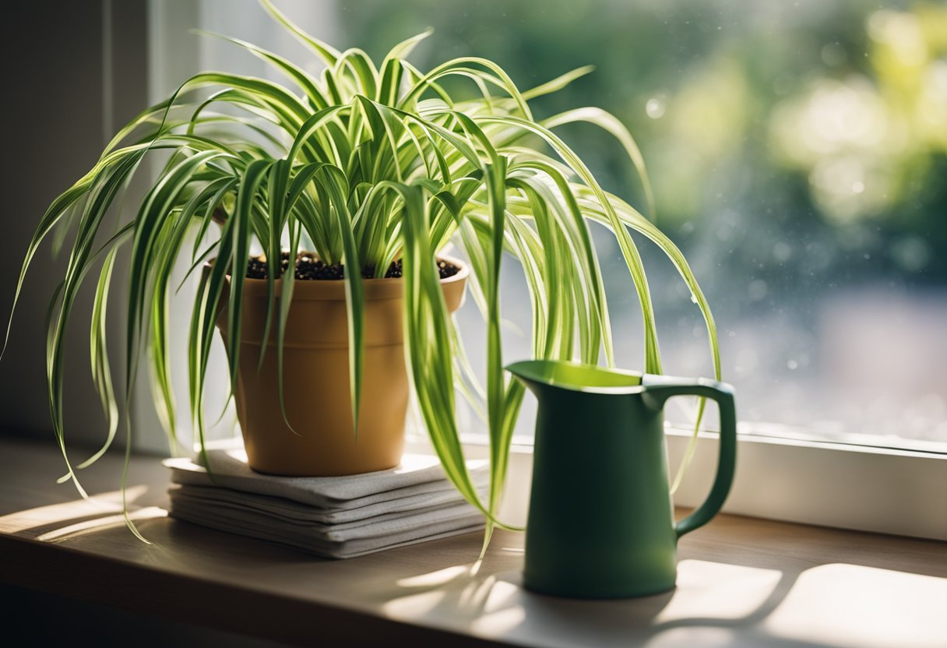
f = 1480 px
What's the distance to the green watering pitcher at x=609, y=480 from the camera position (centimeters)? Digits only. 81.9
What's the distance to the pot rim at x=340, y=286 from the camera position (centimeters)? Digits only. 91.1
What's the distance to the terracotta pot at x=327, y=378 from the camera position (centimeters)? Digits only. 92.1
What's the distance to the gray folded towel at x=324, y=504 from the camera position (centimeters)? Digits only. 89.2
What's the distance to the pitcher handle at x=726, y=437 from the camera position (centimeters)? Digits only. 81.9
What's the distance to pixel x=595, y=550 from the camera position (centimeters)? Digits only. 81.9
